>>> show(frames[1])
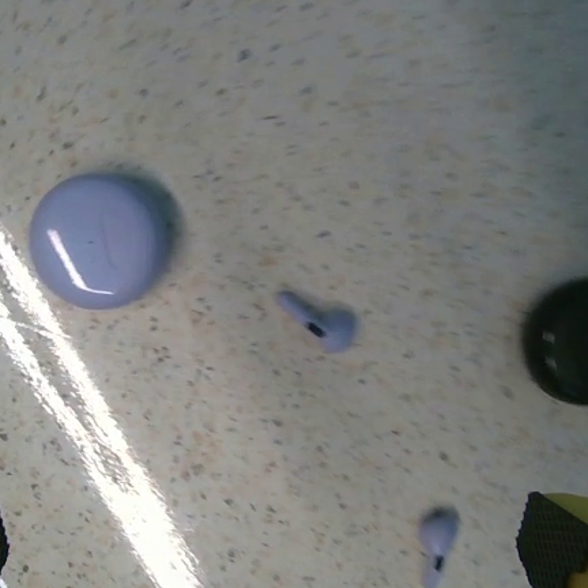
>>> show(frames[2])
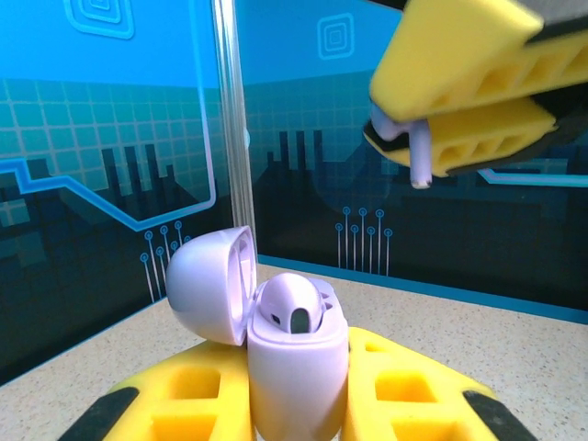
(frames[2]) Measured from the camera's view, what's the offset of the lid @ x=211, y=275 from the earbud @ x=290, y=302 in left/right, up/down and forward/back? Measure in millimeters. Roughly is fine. left: 15 mm / up: 5 mm / back: 0 mm
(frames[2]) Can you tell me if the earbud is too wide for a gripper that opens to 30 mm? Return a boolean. false
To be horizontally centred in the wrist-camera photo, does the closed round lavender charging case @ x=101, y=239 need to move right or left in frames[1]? right
